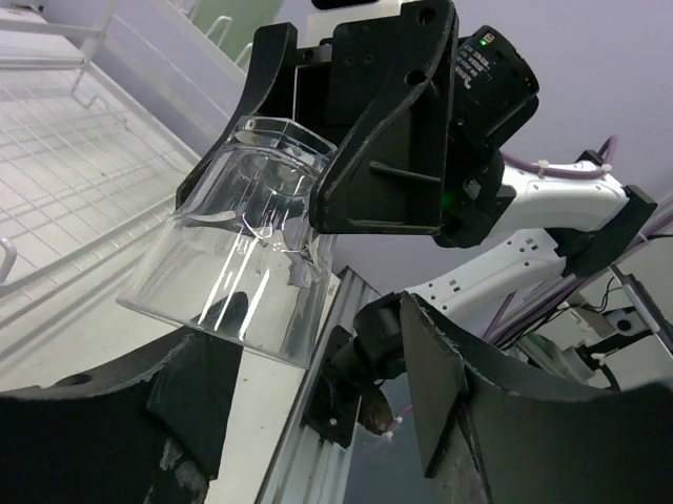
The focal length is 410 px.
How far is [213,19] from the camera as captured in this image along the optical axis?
1.397ft

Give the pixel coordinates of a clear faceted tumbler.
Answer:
(238,263)

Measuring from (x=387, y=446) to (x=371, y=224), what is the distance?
49.1 centimetres

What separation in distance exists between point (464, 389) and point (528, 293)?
689 millimetres

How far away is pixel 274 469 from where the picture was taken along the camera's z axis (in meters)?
0.419

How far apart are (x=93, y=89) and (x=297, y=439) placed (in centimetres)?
61.5

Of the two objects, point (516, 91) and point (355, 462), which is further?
point (355, 462)

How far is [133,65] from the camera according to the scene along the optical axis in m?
0.647

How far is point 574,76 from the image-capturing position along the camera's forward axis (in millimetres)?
641

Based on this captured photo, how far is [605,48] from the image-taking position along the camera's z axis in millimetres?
620

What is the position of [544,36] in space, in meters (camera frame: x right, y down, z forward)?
(0.311, -0.339, 0.626)

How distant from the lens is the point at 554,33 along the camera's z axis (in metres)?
0.623

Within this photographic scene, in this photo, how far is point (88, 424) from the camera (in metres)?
0.061

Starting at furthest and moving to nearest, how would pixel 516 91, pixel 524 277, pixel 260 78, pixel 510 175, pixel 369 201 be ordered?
1. pixel 524 277
2. pixel 510 175
3. pixel 516 91
4. pixel 260 78
5. pixel 369 201

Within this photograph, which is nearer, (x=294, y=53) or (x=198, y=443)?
(x=198, y=443)

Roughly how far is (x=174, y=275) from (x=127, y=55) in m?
0.684

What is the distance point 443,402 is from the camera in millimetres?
98

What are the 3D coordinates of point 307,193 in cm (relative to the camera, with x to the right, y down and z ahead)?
(-1.1, -2.0, 13.1)
